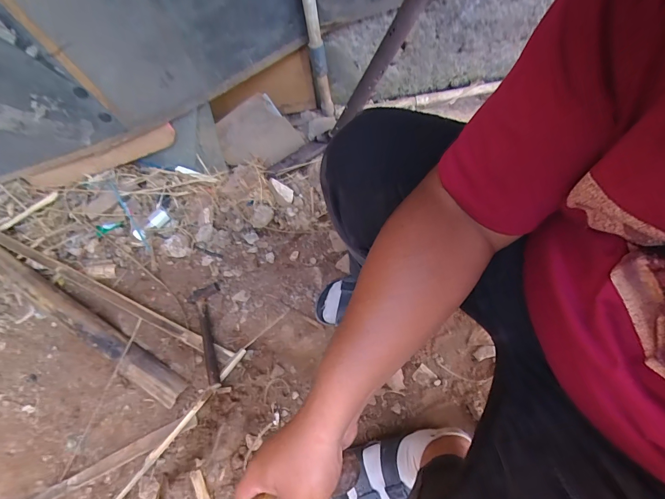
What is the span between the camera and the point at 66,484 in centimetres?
66.8

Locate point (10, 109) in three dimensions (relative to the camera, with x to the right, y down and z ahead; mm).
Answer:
(-717, -312, 758)

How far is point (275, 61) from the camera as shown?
77.5 cm

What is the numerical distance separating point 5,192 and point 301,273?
856 millimetres

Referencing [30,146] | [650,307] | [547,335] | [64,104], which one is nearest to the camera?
[650,307]

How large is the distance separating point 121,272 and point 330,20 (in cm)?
76.1

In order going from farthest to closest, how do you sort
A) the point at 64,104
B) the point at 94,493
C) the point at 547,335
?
1. the point at 64,104
2. the point at 94,493
3. the point at 547,335

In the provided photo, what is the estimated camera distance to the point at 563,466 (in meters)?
0.280

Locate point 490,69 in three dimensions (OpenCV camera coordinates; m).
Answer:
(0.410, -0.466, 0.884)

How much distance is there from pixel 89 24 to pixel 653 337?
0.941m

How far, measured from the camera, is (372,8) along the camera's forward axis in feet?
2.444

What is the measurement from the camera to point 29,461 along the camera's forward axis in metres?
0.694

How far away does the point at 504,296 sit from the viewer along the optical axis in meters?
0.382

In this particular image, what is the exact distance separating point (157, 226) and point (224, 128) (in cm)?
30.6

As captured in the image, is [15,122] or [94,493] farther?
[15,122]

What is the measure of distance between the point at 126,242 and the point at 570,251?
0.935 meters

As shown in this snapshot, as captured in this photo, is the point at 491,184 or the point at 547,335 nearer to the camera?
the point at 491,184

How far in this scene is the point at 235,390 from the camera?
0.708 metres

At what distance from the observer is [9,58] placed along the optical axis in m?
0.671

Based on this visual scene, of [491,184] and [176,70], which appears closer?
[491,184]

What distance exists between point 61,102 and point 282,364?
2.457 feet

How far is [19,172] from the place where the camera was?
919 mm

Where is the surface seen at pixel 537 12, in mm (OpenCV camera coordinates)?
(487, -561, 807)
